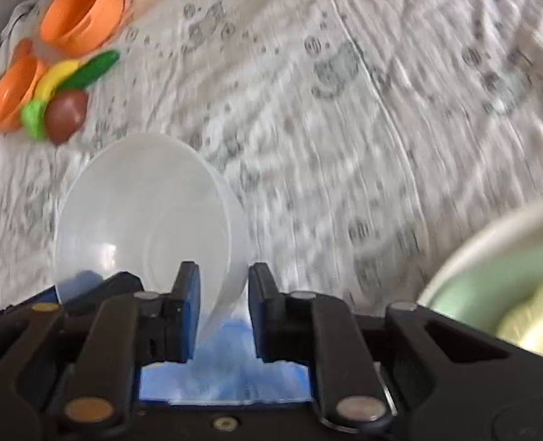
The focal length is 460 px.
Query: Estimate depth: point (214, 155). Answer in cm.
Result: 30.7 centimetres from the camera.
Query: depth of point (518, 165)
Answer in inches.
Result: Roughly 8.6 inches.
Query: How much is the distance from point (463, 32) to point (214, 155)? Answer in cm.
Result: My estimate is 18.2 centimetres.
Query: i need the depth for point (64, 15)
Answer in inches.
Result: Approximately 17.0 inches.
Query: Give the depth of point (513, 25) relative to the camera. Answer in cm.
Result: 23.9 centimetres from the camera.
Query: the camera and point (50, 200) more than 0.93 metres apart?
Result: No.
